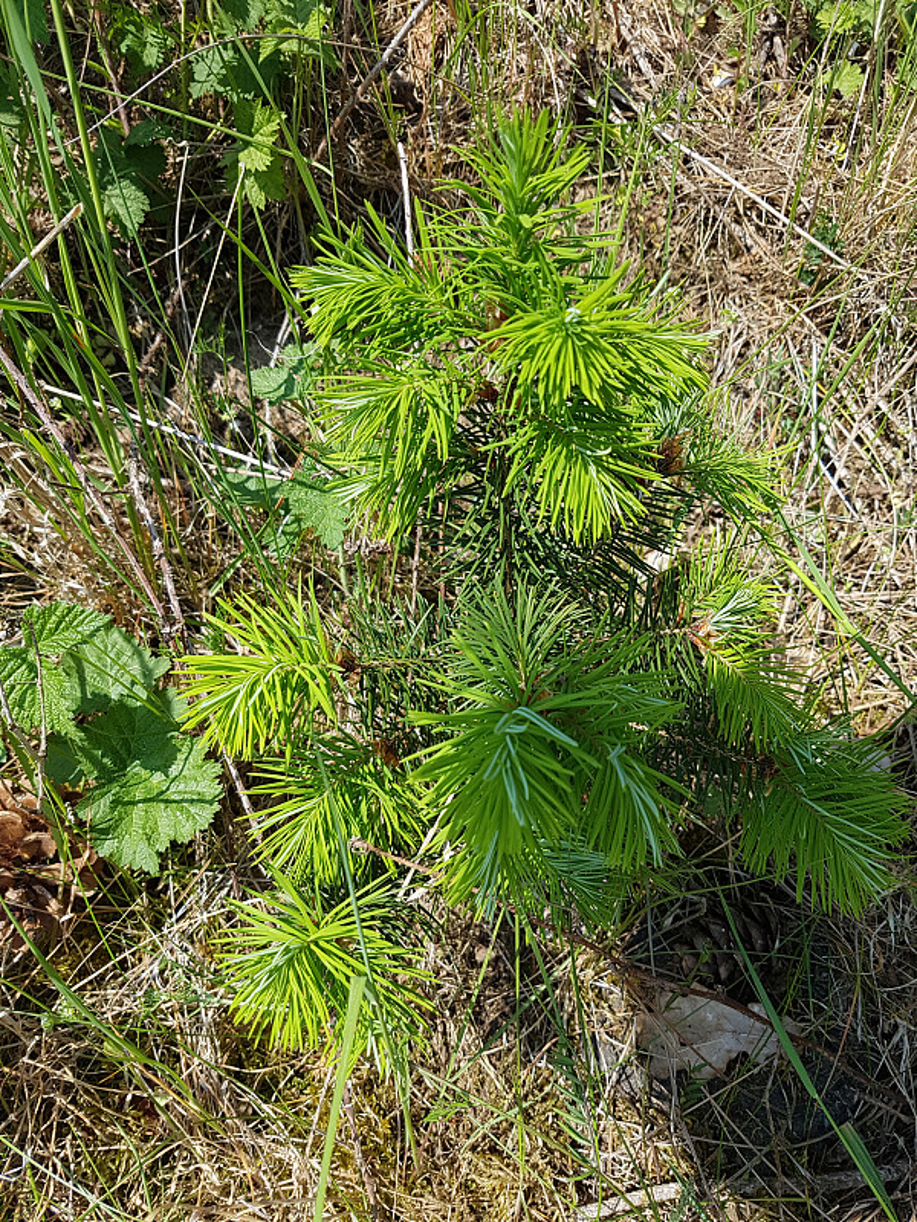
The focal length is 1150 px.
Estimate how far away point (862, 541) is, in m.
0.52
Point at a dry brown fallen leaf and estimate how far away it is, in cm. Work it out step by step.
Pixel: (703, 1036)
Edge pixels: (638, 1034), (800, 1033)
Apparent size = sqrt((800 - 638)^2 + (1034 - 1033)^2) = 162 px
Physical size: about 6.2 cm
Depth = focal length * physical size / apparent size = 1150 * 6.2 / 162 = 44.0 cm
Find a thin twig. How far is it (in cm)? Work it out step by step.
Pixel: (752, 196)
Edge pixels: (654, 126), (870, 277)
Apparent size = sqrt((870 - 654)^2 + (277 - 126)^2) = 264 px
Physical size: about 12.1 cm
Depth = focal length * physical size / apparent size = 1150 * 12.1 / 264 = 52.7 cm
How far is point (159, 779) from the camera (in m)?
0.44
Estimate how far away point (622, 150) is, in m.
0.52
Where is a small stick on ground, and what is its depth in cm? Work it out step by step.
Pixel: (158, 553)
Edge pixels: (132, 445), (185, 651)
Apparent size = sqrt((185 - 132)^2 + (651 - 445)^2) = 213 px
Physical size: about 8.7 cm
Depth = focal length * physical size / apparent size = 1150 * 8.7 / 213 = 47.0 cm
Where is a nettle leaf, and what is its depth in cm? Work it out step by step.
Pixel: (153, 807)
Edge pixels: (93, 845), (217, 764)
Apparent size = sqrt((217 - 93)^2 + (845 - 764)^2) = 148 px
Physical size: about 5.6 cm
Depth = focal length * physical size / apparent size = 1150 * 5.6 / 148 = 43.5 cm
